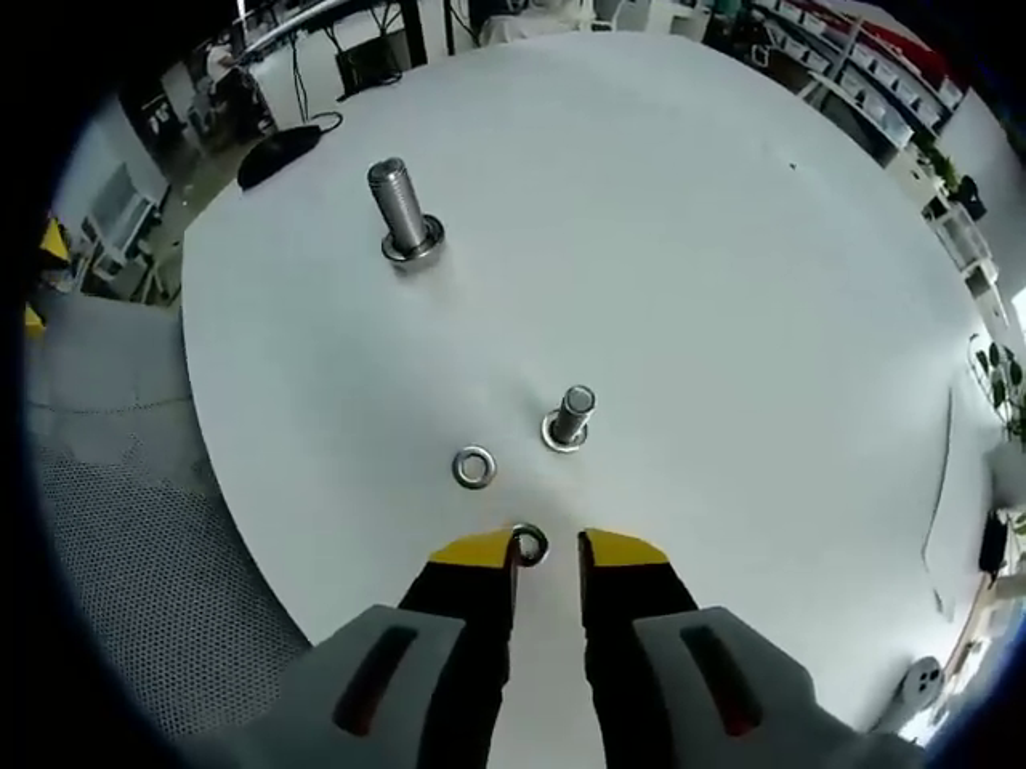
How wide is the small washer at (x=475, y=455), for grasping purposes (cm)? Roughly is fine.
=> 2 centimeters
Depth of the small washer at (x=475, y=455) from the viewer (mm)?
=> 149 millimeters
